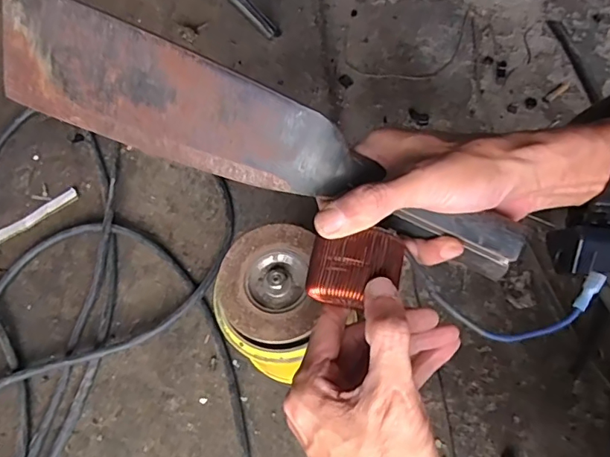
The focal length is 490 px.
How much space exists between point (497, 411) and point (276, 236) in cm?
42.3

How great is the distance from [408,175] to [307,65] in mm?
592

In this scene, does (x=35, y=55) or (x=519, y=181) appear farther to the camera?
(x=35, y=55)

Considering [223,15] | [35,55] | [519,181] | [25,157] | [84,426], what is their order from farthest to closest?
1. [223,15]
2. [25,157]
3. [84,426]
4. [35,55]
5. [519,181]

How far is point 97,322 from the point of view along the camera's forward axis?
0.65 meters

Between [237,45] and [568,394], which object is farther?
[237,45]

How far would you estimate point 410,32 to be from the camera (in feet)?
2.84

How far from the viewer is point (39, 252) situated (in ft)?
2.28

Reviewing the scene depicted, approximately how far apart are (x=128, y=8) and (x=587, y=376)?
0.95 m

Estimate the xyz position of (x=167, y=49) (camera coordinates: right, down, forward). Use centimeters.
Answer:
(-8.9, -11.6, 31.8)

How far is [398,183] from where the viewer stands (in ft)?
0.83

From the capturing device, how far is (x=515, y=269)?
2.258 feet

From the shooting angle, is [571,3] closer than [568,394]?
No

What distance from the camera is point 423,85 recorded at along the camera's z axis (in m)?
0.81

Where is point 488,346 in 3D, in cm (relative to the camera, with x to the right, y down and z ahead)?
(24.3, 15.6, 65.1)

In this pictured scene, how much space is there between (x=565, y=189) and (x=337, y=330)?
15.7 cm

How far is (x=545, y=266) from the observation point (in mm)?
682

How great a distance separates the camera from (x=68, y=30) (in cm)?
33.9

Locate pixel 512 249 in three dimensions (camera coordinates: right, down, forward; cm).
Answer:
(11.4, 1.2, 27.2)

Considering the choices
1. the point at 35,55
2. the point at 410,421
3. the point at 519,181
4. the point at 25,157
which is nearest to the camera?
the point at 410,421

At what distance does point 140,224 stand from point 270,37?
0.38m

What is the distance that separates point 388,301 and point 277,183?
12.7cm

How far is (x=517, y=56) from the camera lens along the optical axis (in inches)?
32.83
